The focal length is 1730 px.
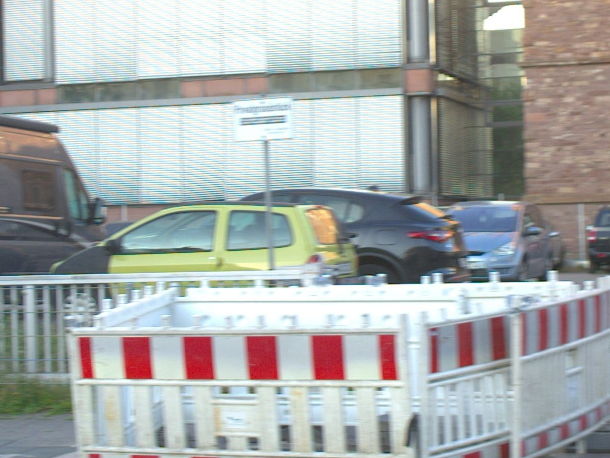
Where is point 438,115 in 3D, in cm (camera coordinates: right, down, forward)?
(396, -333, 5141)

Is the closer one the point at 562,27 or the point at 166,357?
the point at 166,357

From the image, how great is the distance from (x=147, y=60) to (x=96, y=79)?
1793mm

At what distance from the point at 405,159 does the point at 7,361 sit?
37.0m

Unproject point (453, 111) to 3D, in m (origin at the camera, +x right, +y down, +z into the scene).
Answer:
(4.45, -3.49, 51.97)

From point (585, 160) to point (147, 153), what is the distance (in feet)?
44.0

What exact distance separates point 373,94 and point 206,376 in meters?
41.9

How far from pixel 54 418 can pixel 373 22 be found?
3818 cm

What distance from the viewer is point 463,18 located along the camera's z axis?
53365 mm

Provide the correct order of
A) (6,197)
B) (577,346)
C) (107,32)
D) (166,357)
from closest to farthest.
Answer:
(166,357), (577,346), (6,197), (107,32)

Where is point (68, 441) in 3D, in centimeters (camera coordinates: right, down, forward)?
(-180, 161, 1308)

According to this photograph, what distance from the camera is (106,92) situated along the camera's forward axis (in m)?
54.2

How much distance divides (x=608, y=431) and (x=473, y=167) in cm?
4349

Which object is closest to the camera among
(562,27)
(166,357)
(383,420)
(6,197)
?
(166,357)

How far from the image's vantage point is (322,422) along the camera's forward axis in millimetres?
12263

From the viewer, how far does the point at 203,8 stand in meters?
53.0

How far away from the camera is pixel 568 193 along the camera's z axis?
50.2 metres

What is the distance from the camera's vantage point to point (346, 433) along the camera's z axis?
1226cm

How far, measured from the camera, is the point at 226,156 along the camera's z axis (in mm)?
52862

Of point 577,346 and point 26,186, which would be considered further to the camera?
point 26,186

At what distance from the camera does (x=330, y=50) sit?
51.9 m

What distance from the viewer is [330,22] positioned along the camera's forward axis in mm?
51847

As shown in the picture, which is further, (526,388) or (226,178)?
(226,178)
